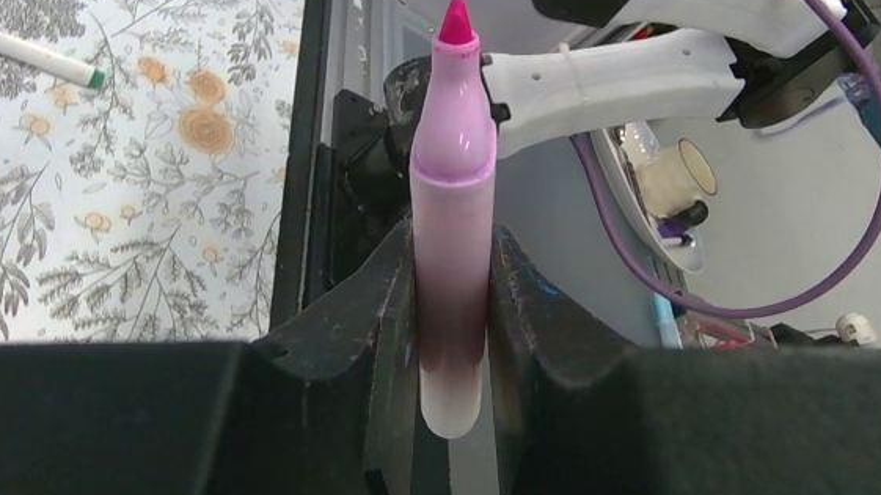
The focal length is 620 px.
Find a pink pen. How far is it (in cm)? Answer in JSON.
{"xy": [451, 165], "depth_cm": 9.9}
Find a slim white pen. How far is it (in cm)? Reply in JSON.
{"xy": [68, 68], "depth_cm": 37.7}
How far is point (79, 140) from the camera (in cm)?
36.9
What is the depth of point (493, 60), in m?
0.436
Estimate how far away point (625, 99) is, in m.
0.441
